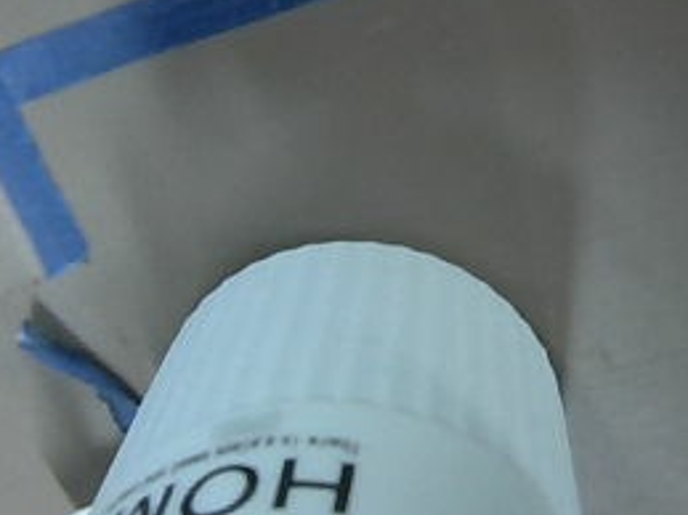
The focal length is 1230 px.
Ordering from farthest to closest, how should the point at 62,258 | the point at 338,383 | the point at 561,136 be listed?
the point at 62,258 → the point at 561,136 → the point at 338,383

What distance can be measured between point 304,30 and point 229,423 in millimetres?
71

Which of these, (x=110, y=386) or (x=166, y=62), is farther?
(x=110, y=386)

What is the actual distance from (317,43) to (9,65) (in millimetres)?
54

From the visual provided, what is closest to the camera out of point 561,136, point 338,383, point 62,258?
point 338,383

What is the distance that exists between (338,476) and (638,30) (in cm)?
9.2

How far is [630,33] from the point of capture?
0.200 metres

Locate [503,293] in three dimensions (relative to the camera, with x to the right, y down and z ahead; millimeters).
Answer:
(29, 6, 225)

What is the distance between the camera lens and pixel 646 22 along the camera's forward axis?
7.84 inches

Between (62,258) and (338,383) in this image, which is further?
(62,258)

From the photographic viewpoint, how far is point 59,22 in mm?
209

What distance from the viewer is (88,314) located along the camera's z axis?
0.235m

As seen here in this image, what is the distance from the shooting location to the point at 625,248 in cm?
21.9

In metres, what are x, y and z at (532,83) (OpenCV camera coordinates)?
(0.032, -0.029, 0.206)

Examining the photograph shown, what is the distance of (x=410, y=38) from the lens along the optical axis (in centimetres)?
20.4

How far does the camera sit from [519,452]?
7.16 inches

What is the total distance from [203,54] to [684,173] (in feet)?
0.280

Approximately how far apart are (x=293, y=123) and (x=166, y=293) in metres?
0.042

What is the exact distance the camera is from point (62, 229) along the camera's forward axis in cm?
22.7

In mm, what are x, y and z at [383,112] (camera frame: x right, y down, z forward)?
(7, -25, 211)

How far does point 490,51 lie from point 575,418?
75 mm

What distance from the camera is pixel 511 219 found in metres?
0.218

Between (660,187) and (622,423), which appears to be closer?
(660,187)
